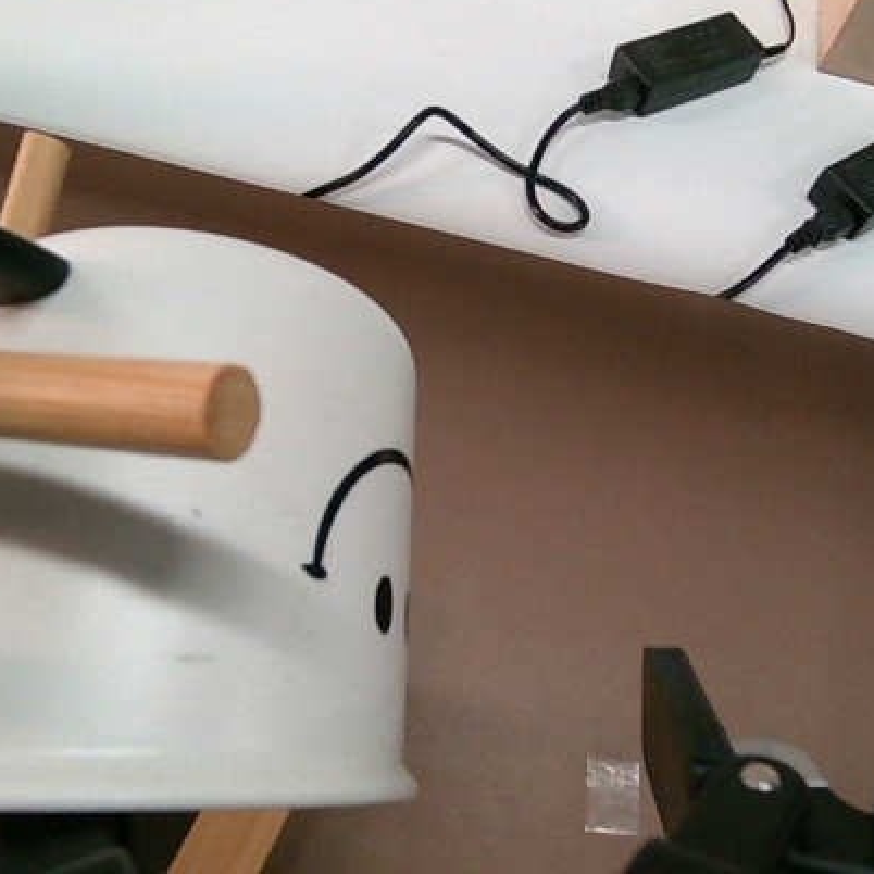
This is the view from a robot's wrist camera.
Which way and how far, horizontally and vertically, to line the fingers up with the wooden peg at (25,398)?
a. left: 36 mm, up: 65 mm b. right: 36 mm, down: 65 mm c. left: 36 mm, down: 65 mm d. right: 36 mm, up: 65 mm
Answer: a.
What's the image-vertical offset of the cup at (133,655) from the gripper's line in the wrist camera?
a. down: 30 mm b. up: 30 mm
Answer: b.
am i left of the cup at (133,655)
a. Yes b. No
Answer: b.
